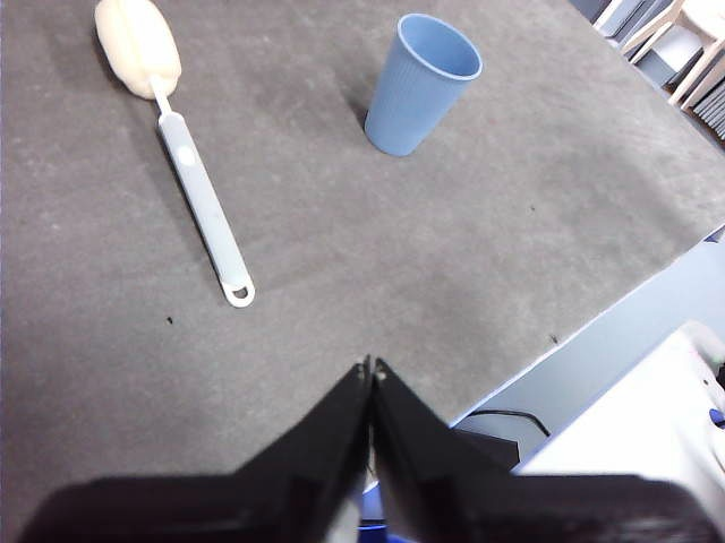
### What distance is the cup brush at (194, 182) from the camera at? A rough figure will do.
37 centimeters

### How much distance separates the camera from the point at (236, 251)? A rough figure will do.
36 centimeters

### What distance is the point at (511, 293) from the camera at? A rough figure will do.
47 centimeters

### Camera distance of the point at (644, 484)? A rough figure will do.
6 centimeters

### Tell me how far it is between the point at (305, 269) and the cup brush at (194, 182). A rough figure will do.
10 centimeters

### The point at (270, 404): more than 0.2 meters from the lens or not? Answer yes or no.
yes

